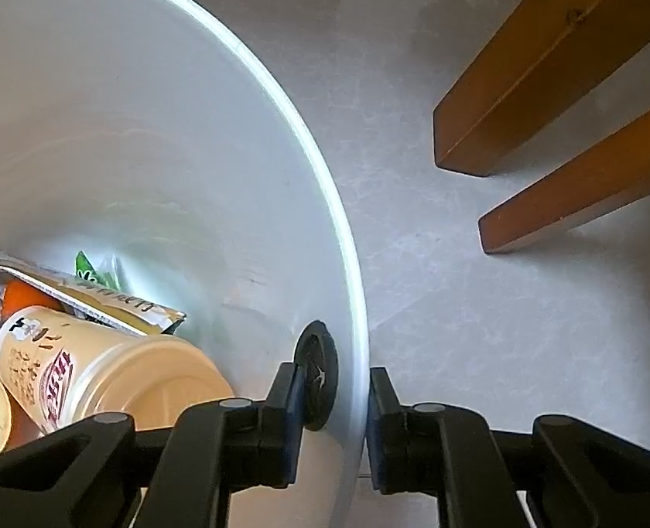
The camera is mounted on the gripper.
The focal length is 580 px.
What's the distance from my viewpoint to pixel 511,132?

I'd estimate 41 centimeters.

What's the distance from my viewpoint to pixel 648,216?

I'd estimate 53 centimeters.

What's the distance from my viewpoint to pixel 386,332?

I'd estimate 41 centimeters.

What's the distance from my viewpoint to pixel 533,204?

I'd estimate 40 centimeters.

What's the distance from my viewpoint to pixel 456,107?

I'd estimate 44 centimeters.

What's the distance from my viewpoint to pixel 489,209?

I'd estimate 47 centimeters.

